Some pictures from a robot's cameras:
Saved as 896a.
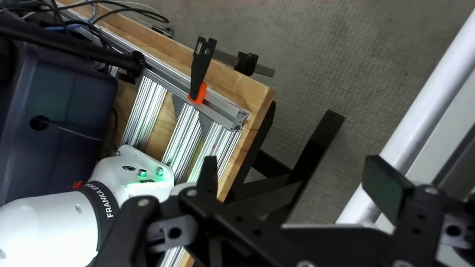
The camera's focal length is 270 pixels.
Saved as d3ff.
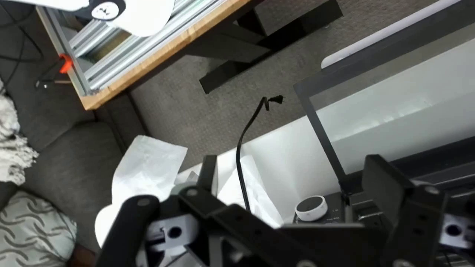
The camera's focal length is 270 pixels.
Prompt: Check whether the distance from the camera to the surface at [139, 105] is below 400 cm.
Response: Yes.

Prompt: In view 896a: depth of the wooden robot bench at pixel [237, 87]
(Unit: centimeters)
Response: ~46.5 cm.

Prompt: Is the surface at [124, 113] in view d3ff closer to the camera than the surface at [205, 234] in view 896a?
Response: No.

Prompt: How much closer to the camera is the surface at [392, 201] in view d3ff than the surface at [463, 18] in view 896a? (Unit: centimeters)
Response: 72.6 cm.

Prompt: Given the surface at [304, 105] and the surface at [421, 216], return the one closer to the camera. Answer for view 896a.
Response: The surface at [421, 216].

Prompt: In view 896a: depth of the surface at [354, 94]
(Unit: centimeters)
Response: ~98.7 cm.

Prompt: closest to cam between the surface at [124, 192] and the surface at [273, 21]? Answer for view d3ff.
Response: The surface at [124, 192].

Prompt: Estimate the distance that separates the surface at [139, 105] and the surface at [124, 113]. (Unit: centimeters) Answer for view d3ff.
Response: ~10.0 cm.

